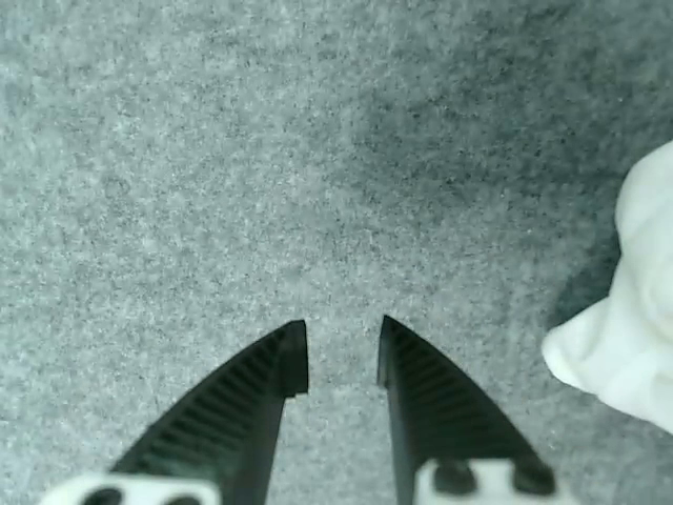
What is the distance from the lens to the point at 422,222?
172 millimetres

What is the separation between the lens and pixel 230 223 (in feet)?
0.59

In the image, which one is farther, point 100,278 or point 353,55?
point 100,278

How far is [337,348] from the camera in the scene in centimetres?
18.9

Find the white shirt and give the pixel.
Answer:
(625,315)

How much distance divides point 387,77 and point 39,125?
13.0cm

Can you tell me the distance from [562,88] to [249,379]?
0.13m

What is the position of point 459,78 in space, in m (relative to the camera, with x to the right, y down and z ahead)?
(0.041, -0.059, 0.158)

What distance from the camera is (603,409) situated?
0.18 m

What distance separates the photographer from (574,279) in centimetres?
17.2

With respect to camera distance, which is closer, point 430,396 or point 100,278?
point 430,396

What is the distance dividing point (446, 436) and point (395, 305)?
0.315ft

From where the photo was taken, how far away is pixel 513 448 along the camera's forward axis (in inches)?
3.27

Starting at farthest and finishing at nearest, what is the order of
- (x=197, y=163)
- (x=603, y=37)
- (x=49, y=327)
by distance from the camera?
(x=49, y=327) → (x=197, y=163) → (x=603, y=37)

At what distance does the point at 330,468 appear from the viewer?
205mm

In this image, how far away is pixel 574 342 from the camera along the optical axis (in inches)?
6.28

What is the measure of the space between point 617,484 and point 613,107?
14.6cm

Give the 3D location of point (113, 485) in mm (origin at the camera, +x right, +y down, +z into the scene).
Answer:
(-34, 35, 73)
